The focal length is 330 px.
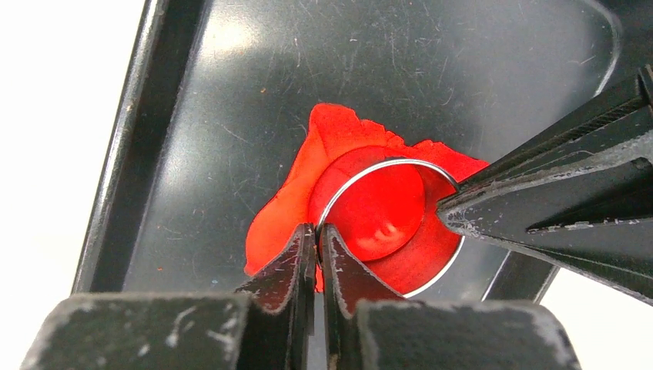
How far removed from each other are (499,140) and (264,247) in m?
0.142

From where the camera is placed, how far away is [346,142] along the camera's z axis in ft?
0.537

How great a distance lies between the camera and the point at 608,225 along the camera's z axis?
0.105 m

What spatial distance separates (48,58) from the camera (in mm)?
127

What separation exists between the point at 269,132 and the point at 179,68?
0.149 feet

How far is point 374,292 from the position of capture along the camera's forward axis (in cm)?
7.7

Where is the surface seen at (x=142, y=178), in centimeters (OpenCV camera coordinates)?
(-7.8, -0.4, 14.1)

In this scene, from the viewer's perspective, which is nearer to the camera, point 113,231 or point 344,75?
point 113,231

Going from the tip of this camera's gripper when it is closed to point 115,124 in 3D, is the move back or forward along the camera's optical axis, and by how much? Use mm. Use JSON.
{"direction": "back", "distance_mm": 32}

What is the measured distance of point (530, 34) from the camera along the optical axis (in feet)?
0.563

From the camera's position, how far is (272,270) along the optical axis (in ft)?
0.308

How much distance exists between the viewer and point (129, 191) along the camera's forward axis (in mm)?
134

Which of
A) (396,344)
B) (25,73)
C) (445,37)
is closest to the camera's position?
(396,344)

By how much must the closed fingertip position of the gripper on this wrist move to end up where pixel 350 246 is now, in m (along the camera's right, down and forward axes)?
(0.016, 0.010, 0.025)

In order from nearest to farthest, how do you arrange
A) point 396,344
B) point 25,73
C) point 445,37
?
point 396,344 → point 25,73 → point 445,37

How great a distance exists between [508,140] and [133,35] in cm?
19.2

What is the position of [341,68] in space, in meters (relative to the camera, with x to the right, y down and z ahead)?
(0.007, -0.055, 0.154)

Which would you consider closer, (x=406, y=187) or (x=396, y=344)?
(x=396, y=344)

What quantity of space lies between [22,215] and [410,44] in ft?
0.619

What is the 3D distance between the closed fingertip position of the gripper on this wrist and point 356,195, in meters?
0.031

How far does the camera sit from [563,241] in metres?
0.121

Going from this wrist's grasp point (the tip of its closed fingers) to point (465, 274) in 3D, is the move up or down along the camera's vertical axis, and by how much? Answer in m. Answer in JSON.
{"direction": "down", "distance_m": 0.035}

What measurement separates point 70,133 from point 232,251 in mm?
86

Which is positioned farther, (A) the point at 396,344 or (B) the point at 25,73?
(B) the point at 25,73

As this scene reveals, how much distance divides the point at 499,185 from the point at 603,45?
5.29 inches

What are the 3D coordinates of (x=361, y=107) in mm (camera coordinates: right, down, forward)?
(17, -39, 162)

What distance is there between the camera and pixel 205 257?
0.166 m
